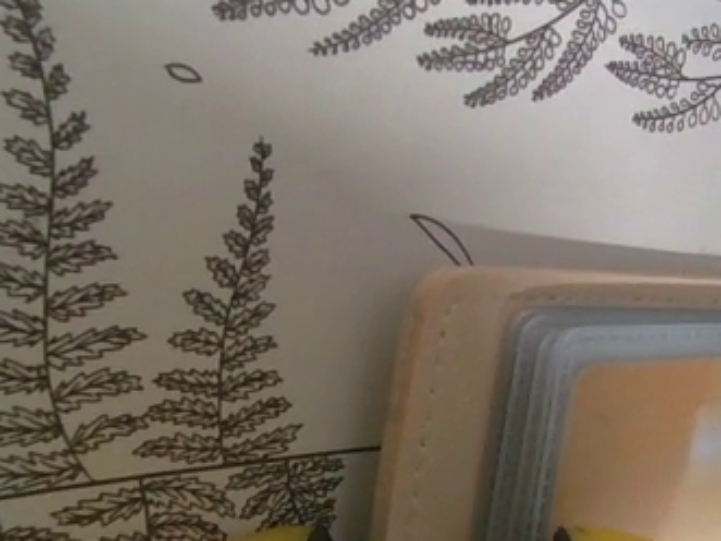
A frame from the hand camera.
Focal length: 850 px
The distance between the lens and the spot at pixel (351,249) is ninety-one millimetres.
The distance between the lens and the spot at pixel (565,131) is one hundred one millimetres.
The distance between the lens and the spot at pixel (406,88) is ninety millimetres.
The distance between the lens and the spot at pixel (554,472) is ninety-four millimetres.
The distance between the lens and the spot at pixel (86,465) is eighty-three millimetres.
